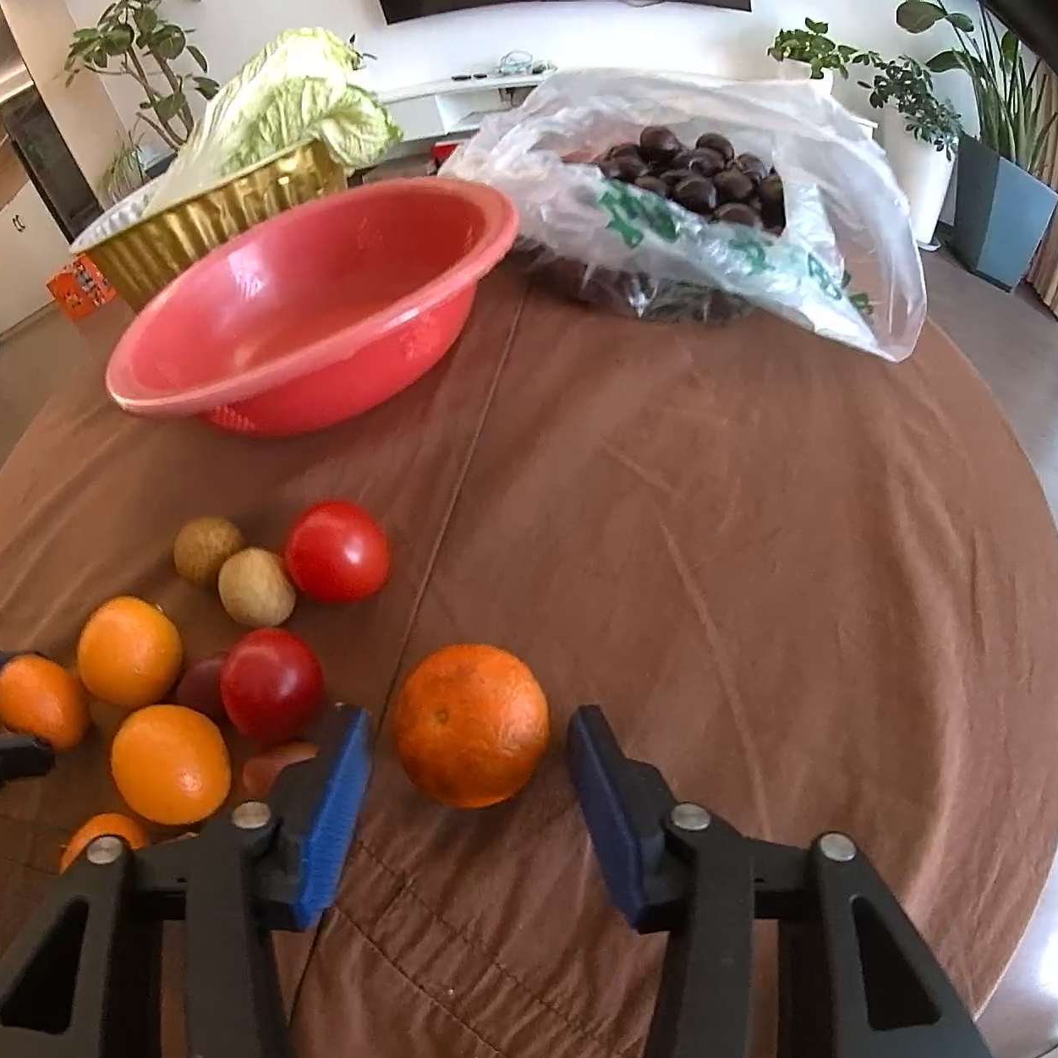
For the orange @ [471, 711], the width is 3.5 cm.
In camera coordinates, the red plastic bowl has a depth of 25.5 cm.
